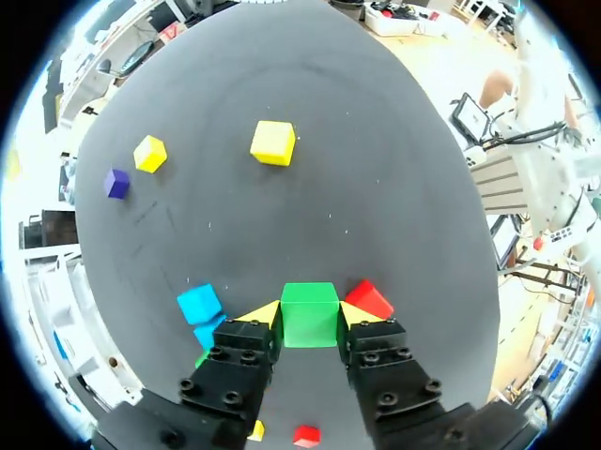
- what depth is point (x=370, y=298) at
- About 14.8 cm.
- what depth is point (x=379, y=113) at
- About 17.4 cm.
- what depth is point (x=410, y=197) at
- About 17.4 cm.
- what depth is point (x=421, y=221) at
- About 17.4 cm.
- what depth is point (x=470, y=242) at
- About 17.1 cm.
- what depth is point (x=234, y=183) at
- About 18.3 cm.
